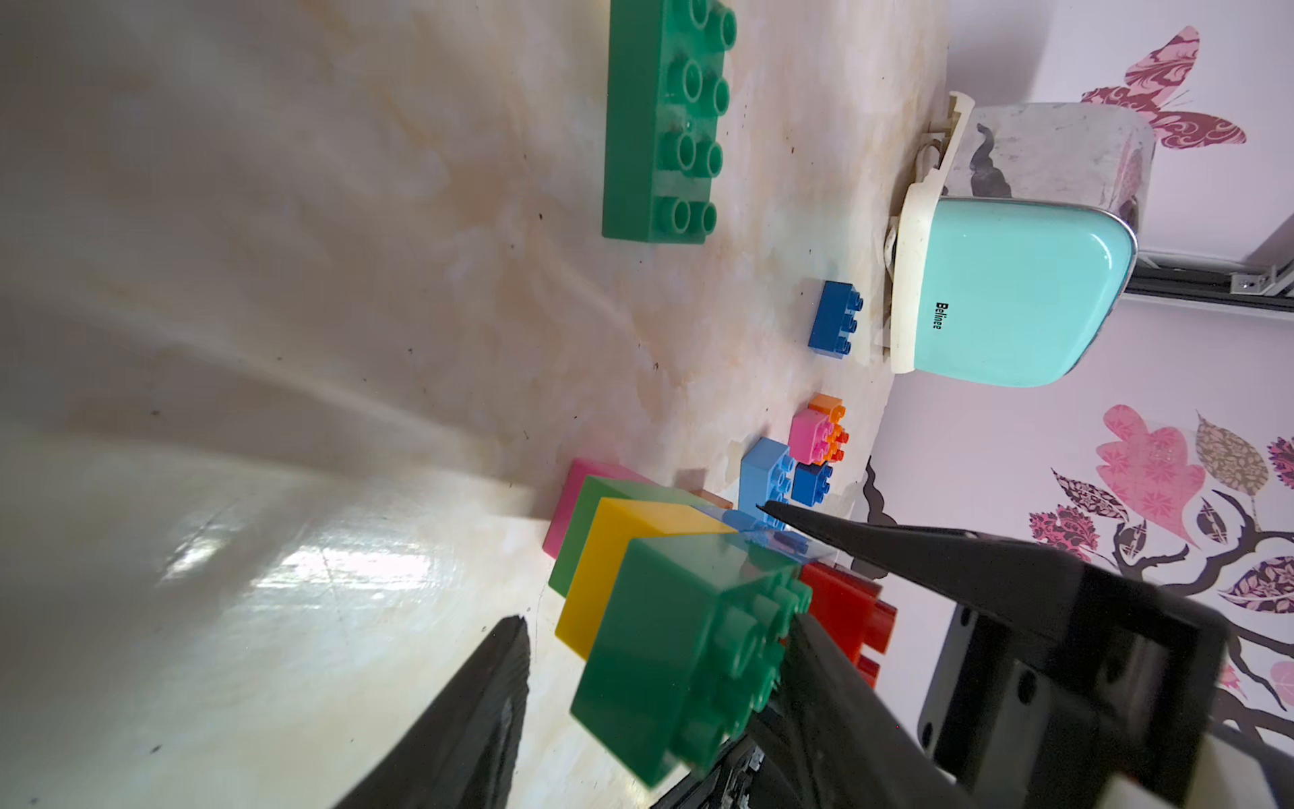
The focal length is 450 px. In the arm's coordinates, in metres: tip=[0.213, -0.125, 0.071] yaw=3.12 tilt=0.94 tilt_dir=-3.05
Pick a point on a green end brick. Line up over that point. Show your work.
Green end brick: pixel (671, 38)
Going straight down, the gripper lands at: (651, 644)
Error right in the image ≈ 0.058 m
Error up in the image ≈ 0.117 m
Image right, in the arm's axes = (cos(yaw), sin(yaw)) = (cos(3.12), sin(3.12)) = (-1.000, 0.022)
Image up, in the arm's axes = (-sin(yaw), cos(yaw)) = (-0.022, -1.000)
Move = error right × image right + error up × image up = 0.058 × (-1.000, 0.022) + 0.117 × (-0.022, -1.000) = (-0.061, -0.116) m
Goal = tip + move = (0.213, -0.125) + (-0.061, -0.116) = (0.152, -0.241) m
Length of the move = √((-0.061)² + (-0.116)²) = 0.131 m
Already lined up (within 0.02 m)? 0.131 ≥ 0.02, so no
